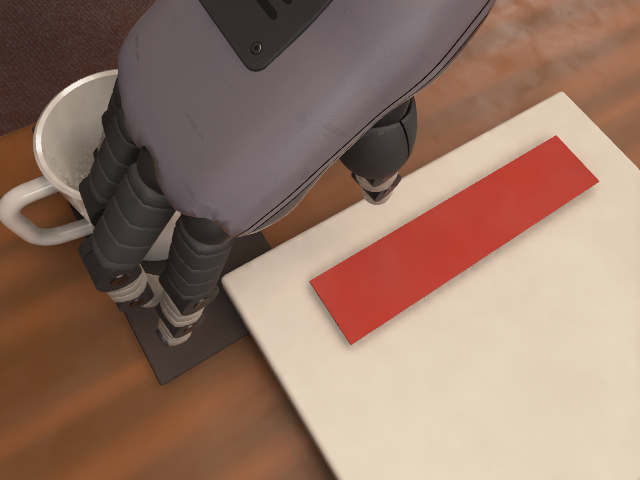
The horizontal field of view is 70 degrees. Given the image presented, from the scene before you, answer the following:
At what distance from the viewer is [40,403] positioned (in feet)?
0.934

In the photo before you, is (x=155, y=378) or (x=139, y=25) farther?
(x=155, y=378)

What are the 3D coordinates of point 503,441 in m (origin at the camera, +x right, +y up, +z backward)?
(0.114, -0.125, -0.281)

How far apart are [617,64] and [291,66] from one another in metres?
0.469

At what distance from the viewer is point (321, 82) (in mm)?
108

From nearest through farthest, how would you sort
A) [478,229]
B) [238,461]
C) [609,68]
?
1. [238,461]
2. [478,229]
3. [609,68]

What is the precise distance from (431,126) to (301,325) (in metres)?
0.214

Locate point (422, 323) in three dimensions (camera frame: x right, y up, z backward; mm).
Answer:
(69, -56, -305)

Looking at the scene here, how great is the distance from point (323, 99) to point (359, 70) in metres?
0.011

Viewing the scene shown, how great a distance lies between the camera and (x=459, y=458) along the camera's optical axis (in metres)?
0.275

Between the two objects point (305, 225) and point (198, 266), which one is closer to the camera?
point (198, 266)

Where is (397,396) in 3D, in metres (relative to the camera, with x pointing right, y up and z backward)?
(0.049, -0.098, -0.285)

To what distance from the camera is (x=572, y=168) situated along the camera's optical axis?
36.0cm

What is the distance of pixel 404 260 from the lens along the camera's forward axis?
1.038 ft

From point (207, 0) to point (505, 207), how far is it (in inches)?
11.09

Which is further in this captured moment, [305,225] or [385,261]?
[305,225]

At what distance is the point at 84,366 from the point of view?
29.5 cm

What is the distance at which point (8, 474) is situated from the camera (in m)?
0.269

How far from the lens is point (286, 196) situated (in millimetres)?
123

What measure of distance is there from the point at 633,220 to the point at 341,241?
0.233 m

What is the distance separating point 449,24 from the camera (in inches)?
4.22

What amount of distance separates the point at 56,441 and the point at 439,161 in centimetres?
32.6

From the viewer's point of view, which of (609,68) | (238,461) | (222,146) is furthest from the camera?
(609,68)
